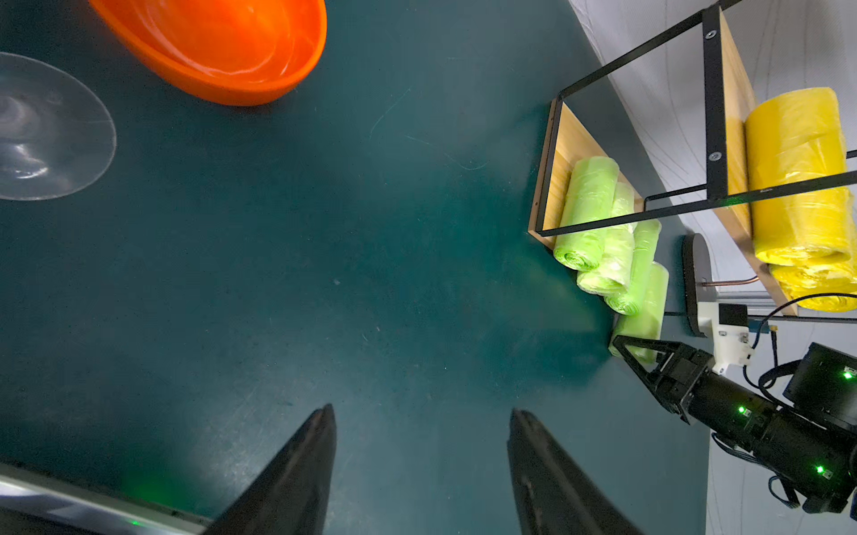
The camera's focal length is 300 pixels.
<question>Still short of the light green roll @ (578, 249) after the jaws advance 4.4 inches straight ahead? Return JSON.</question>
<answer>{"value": true}</answer>
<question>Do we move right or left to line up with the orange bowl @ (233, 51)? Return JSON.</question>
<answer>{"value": "left"}</answer>
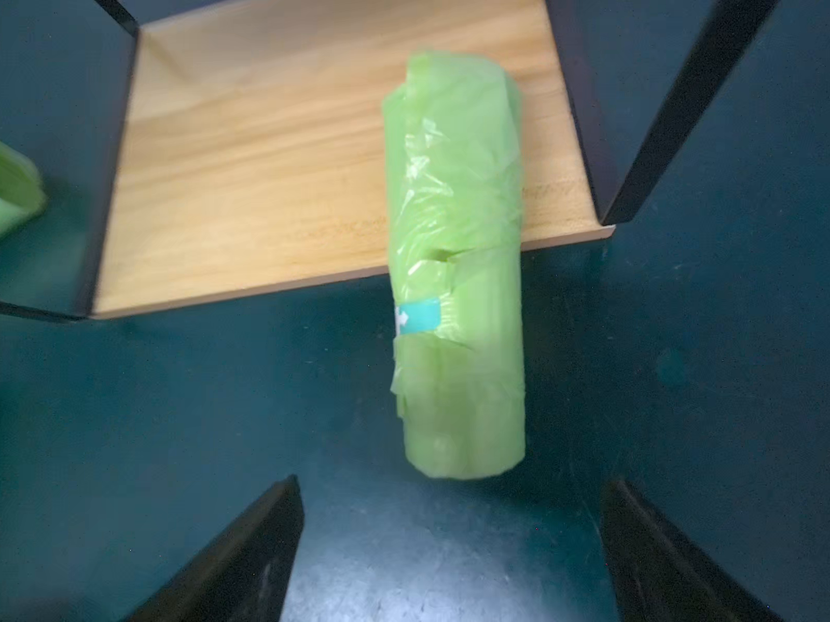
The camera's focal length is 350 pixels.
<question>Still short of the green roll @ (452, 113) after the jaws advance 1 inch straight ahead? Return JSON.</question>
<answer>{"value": true}</answer>
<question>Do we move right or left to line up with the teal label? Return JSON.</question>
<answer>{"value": "left"}</answer>
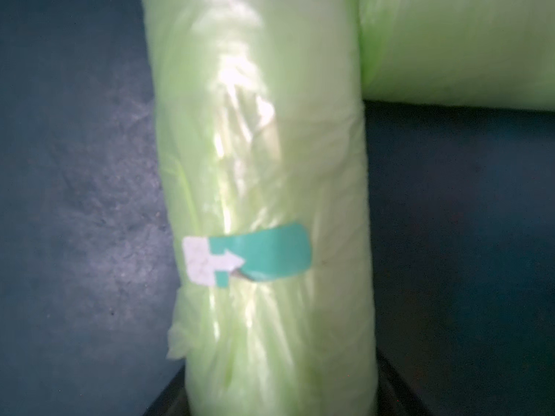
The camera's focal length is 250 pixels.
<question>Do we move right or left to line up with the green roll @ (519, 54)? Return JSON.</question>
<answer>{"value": "right"}</answer>
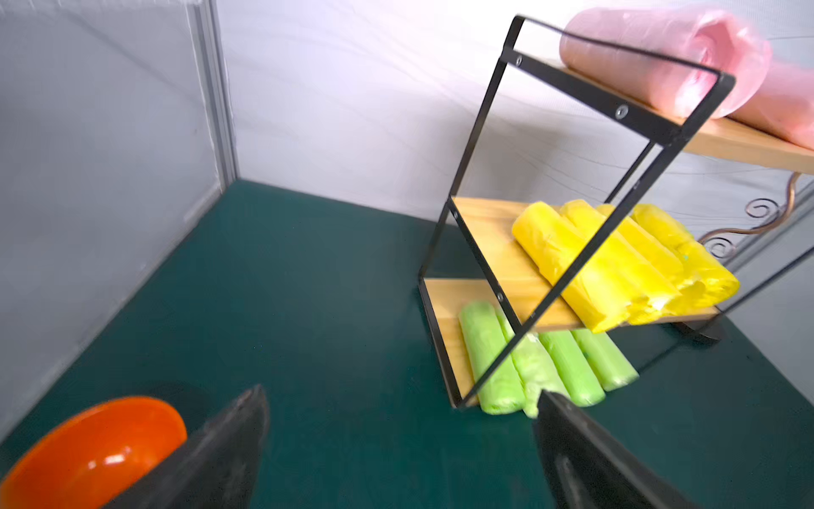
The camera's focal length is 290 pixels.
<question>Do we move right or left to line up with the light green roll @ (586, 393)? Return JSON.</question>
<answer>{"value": "right"}</answer>
